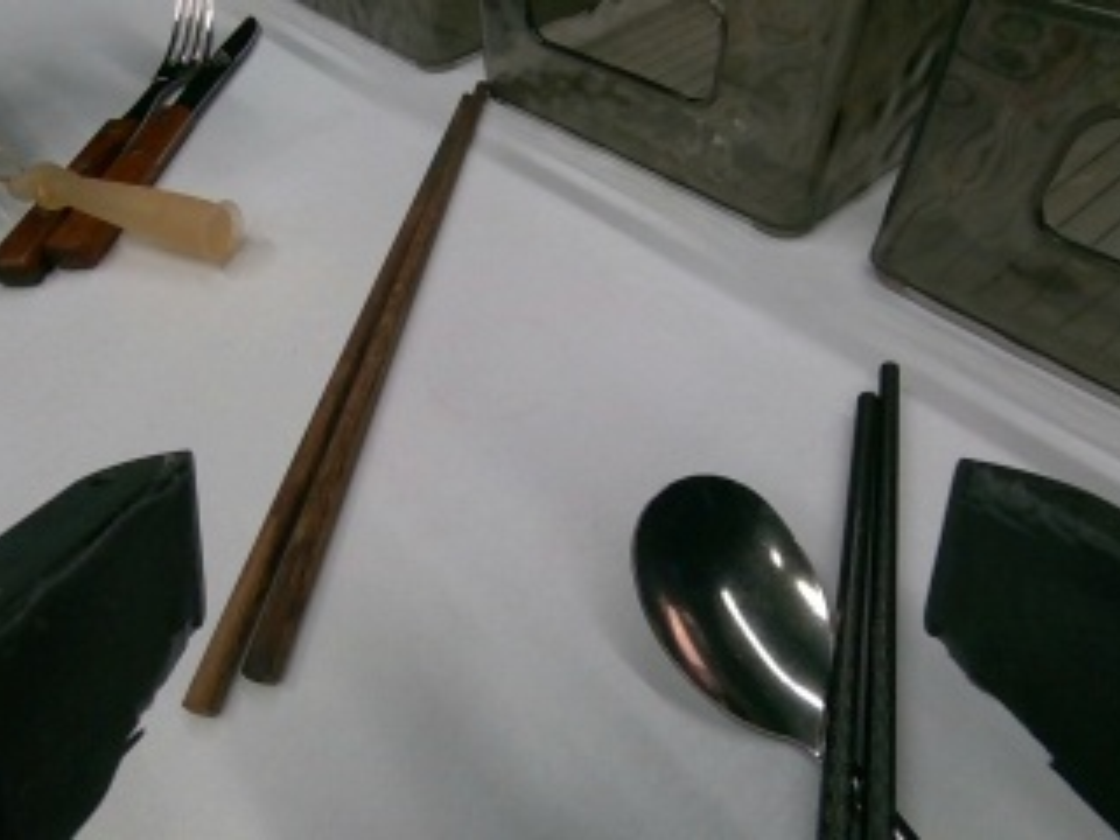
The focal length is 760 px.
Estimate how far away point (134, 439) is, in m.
0.20
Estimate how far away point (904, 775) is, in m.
0.13
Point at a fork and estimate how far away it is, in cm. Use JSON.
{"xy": [19, 264], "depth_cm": 24.8}
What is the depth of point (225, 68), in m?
0.34
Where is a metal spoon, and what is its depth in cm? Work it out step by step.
Location: (729, 593)
Endpoints: (663, 494), (822, 733)
Span in pixels = sqrt((822 - 663)^2 + (733 - 494)^2) = 287 px
Physical span ≈ 5.1 cm
Depth = focal length * physical span / span in pixels = 760 * 5.1 / 287 = 13.5 cm
